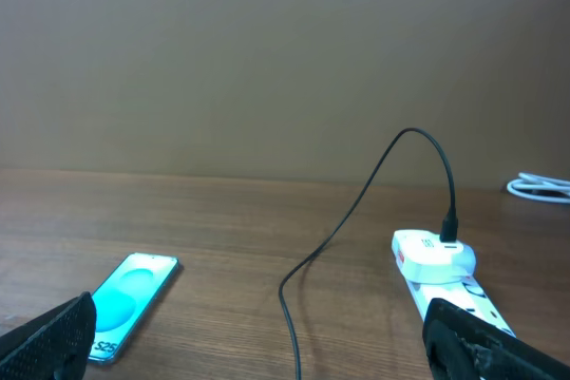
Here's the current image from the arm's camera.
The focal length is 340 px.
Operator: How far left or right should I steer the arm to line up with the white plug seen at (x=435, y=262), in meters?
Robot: Right: 0.170 m
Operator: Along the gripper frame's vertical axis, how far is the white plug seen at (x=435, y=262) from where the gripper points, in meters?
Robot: Down: 0.131 m
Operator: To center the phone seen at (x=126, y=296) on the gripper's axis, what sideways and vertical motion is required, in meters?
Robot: Left: 0.143 m and down: 0.183 m
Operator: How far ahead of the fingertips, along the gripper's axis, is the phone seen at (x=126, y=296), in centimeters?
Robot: 21.0 cm
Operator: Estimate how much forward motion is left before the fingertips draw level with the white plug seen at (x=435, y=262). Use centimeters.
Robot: 20.1 cm
